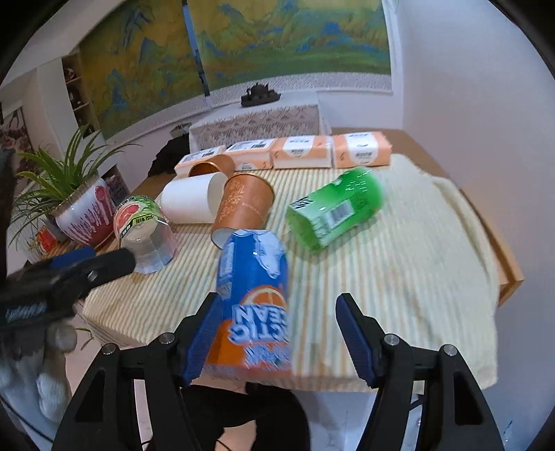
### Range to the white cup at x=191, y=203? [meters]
0.273 meters.

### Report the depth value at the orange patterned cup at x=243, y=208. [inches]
9.3 inches.

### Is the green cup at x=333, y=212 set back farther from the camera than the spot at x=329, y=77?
Nope.

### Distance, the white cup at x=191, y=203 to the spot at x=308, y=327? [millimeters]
215 millimeters.

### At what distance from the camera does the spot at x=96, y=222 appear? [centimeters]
34.4 centimeters.

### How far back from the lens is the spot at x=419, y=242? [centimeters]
22.4 centimeters.

